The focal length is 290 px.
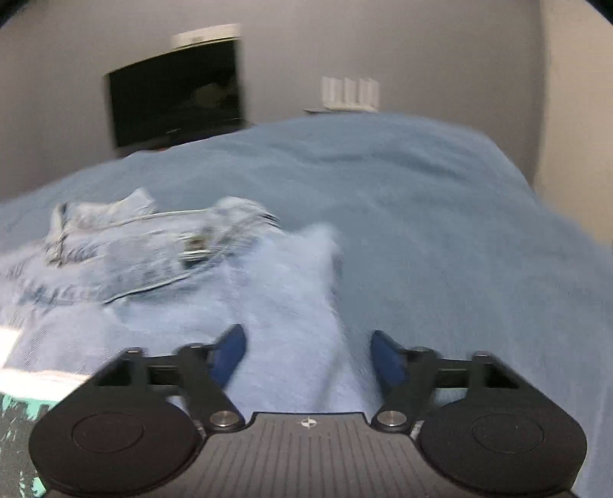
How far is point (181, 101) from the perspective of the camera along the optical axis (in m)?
1.340

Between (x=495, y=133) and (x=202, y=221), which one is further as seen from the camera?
(x=495, y=133)

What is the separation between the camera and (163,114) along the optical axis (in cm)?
136.5

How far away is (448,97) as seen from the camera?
4.789ft

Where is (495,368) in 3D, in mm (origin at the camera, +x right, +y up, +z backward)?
(60, -32, -76)

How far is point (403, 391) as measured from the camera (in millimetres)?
70

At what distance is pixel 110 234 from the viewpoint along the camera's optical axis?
24.3 cm

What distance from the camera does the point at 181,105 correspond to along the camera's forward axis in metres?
1.353

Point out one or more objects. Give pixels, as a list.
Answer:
- bed cover (440, 229)

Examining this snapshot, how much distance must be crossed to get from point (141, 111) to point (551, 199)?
307.3 cm

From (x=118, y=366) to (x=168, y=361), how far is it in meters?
0.018

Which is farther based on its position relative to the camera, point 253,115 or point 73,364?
point 253,115

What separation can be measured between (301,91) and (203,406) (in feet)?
5.720

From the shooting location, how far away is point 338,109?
4.834 ft

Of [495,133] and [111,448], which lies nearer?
[111,448]

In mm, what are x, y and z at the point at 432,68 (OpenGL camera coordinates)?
(770, 1270, -1364)

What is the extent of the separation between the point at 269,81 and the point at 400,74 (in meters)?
0.785

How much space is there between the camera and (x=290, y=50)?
130.4 centimetres
